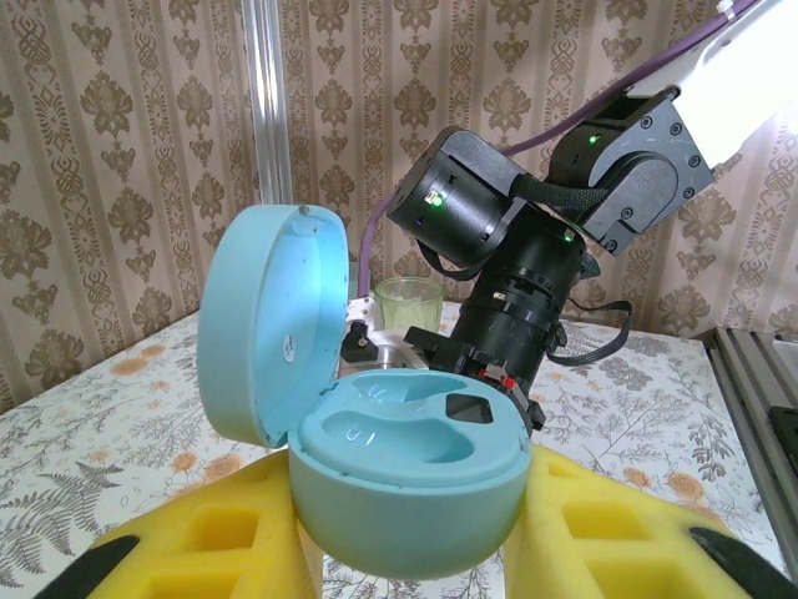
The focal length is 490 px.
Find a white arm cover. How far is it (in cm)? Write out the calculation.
Position in the image: (749, 75)
Endpoints: (709, 39), (764, 121)
Span in the image = √((764 − 709)² + (121 − 39)²) = 99 px
Actual span ≈ 5.4 cm
Distance = focal length × actual span ÷ span in the image = 490 × 5.4 ÷ 99 = 26.7 cm
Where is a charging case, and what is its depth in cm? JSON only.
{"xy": [399, 487], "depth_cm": 6.7}
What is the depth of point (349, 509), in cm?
6.9
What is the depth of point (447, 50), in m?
0.70
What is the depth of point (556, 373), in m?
0.58
